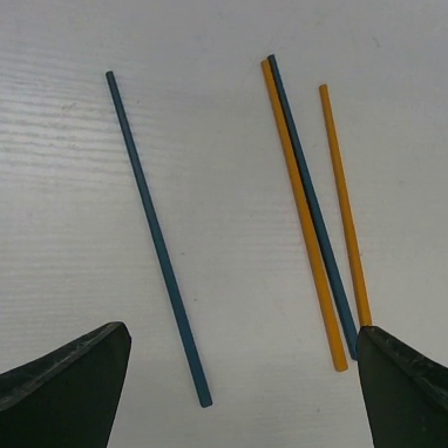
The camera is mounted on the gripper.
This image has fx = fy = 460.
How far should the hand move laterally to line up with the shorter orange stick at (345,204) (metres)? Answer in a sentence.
Relative to the jaws, the side-to-side position of the shorter orange stick at (345,204) is 0.057 metres right.
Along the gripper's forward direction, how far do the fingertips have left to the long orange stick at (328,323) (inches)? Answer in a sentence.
Along the gripper's pointing direction, the long orange stick at (328,323) lies ahead of the fingertips by 2.9 inches.
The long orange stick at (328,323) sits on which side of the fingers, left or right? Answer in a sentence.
Compared with the jaws, the long orange stick at (328,323) is off to the right.
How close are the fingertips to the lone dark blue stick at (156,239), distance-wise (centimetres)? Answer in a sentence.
The Euclidean distance from the gripper fingertips to the lone dark blue stick at (156,239) is 11.7 centimetres.
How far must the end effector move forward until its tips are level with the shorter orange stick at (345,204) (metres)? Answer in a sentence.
The fingertips would come level with the shorter orange stick at (345,204) after a forward move of 0.130 metres.
